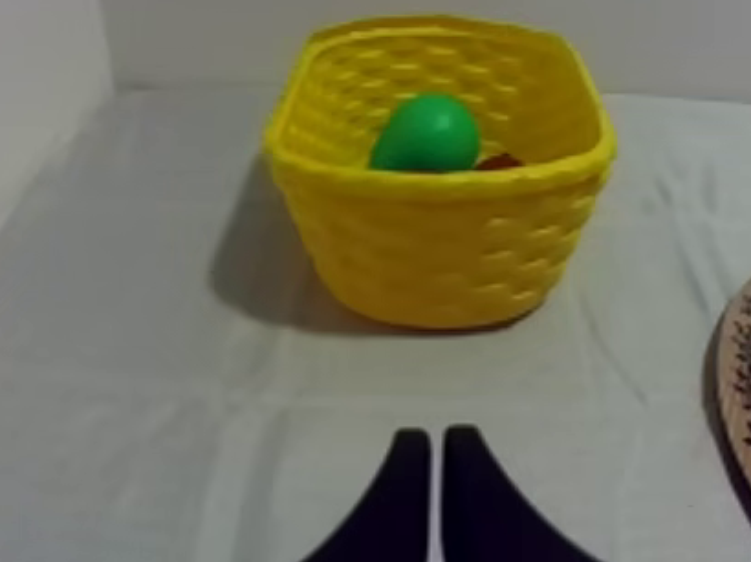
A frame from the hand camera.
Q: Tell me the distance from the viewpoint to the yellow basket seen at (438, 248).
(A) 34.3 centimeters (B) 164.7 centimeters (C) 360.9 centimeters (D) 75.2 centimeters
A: A
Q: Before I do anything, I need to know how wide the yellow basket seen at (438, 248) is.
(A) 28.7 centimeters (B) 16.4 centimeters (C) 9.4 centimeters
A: B
